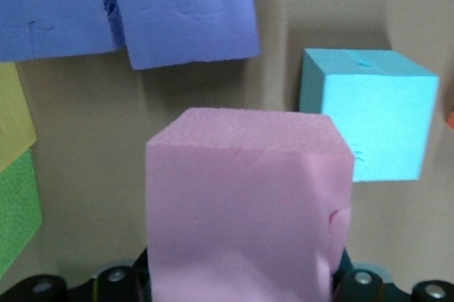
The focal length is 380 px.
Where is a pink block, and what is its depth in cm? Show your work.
Pixel: (248, 188)
Endpoints: (147, 220), (347, 228)
Size in the image = sqrt((347 - 147)**2 + (228 - 220)**2) = 200 px
Physical size ~ 6.0 cm
Distance from the camera = focal length * physical size / size in the image = 380 * 6.0 / 200 = 11.4 cm
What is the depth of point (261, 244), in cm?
11.5
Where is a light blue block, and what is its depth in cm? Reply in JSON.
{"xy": [375, 94], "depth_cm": 19.1}
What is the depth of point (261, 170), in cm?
11.0
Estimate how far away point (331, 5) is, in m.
0.231
